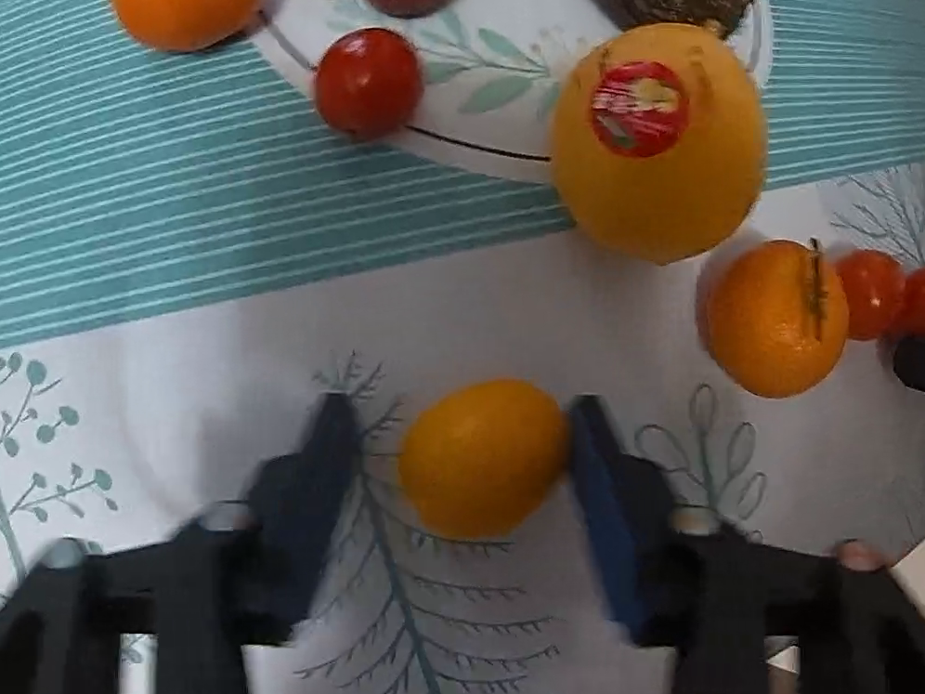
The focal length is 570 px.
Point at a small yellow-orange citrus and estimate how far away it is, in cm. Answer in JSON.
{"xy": [483, 456], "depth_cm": 10.5}
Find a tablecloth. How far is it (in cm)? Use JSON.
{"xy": [84, 456], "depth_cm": 11.5}
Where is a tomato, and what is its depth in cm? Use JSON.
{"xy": [368, 82], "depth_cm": 12.6}
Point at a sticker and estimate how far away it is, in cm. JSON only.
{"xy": [659, 139], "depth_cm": 10.4}
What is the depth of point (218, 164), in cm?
13.8
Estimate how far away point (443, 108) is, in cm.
15.1
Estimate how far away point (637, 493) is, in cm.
8.3
